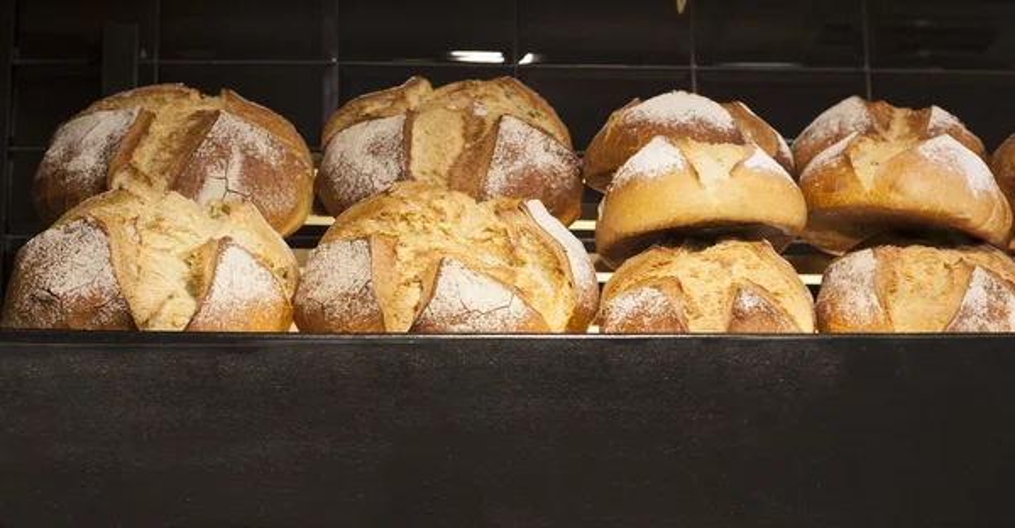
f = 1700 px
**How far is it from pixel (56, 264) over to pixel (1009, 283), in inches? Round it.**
A string stretched from pixel (56, 264) to pixel (1009, 283) would measure 33 inches.

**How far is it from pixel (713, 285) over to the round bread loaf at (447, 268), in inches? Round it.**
A string stretched from pixel (713, 285) to the round bread loaf at (447, 268) would measure 10 inches.

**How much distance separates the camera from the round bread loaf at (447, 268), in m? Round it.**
Relative to the camera, the round bread loaf at (447, 268) sits at a depth of 1.36 meters.

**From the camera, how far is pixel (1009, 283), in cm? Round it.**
The camera is separated from pixel (1009, 283) by 153 centimeters.

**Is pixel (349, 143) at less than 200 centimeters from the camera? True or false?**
True

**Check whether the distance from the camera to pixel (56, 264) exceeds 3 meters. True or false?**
False

